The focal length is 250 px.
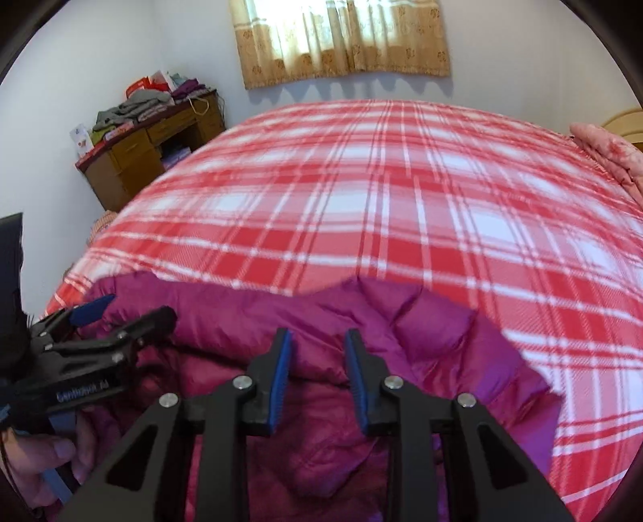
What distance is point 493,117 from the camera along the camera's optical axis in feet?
1.670

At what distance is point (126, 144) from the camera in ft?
3.159

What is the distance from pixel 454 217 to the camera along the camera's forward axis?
209 mm

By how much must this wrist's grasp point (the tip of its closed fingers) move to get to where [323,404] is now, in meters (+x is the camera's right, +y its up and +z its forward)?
(0.004, -0.027, -0.021)

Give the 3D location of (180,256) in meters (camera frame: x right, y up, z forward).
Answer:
(-0.144, 0.020, 0.243)

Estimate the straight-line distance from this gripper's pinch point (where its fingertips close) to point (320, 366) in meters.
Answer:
0.016

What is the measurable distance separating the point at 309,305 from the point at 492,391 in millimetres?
109

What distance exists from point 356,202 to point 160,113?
1.669 meters

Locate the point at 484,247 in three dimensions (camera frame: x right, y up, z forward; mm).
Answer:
(151, 24, 178)

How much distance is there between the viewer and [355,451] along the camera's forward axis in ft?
0.280

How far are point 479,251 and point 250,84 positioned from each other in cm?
195.1

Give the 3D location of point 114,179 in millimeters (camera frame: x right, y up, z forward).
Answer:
(-1170, 562, 1025)

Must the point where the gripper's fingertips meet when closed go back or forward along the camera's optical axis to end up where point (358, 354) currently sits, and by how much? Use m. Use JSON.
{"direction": "back", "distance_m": 0.033}

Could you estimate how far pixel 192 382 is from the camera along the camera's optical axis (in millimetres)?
127

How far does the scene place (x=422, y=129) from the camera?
0.411m

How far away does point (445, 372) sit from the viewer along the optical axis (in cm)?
10.3

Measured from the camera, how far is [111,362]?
0.081 meters

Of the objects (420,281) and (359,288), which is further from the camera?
(420,281)

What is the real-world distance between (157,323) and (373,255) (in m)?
0.164

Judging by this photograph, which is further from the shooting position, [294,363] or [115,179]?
[115,179]

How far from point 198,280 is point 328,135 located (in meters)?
0.385

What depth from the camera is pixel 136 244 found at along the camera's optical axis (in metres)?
0.282

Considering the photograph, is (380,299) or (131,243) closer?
(380,299)

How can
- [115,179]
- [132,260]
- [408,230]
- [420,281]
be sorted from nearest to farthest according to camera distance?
[420,281] → [408,230] → [132,260] → [115,179]

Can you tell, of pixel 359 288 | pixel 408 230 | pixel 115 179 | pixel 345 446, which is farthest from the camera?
pixel 115 179

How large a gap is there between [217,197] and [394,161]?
0.257 m

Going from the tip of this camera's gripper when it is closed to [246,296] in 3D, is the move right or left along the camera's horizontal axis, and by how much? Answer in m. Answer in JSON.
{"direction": "left", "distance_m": 0.043}
